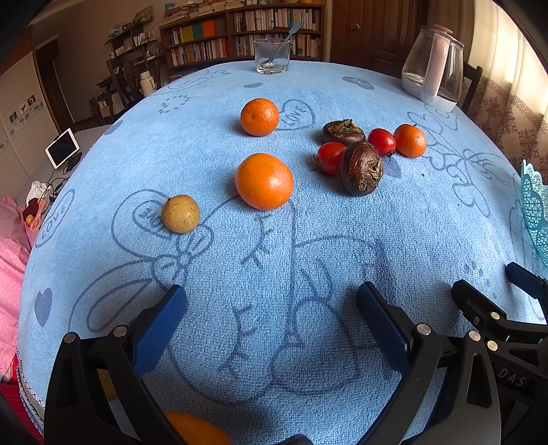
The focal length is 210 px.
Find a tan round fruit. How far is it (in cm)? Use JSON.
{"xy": [179, 211], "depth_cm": 12.1}
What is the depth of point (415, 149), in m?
0.169
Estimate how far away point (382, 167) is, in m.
0.142
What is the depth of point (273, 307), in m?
0.105
